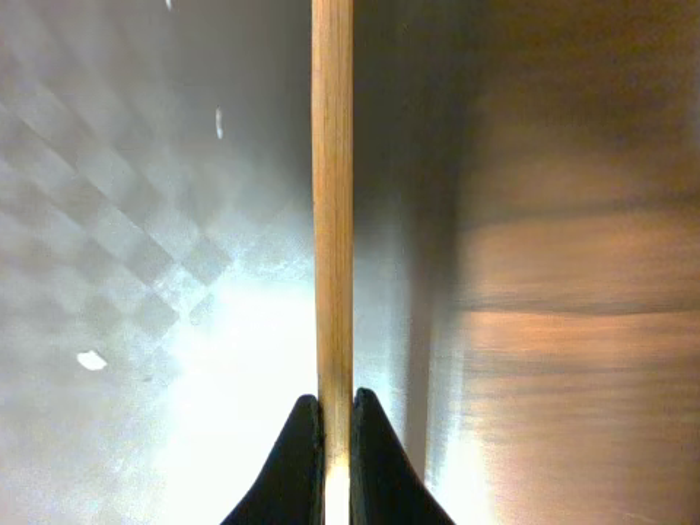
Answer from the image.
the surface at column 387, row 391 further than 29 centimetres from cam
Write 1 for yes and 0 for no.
0

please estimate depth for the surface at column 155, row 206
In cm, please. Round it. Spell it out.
Fourteen centimetres

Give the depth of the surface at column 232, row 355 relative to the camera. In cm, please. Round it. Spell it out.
Fifteen centimetres

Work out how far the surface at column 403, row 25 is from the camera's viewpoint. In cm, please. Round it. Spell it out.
Twelve centimetres

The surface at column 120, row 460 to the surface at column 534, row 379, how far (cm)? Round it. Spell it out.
Fourteen centimetres

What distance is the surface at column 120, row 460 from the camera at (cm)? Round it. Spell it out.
Sixteen centimetres

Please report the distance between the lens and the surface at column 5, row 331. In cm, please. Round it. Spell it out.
Fifteen centimetres

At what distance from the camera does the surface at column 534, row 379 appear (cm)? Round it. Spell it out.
Fifteen centimetres

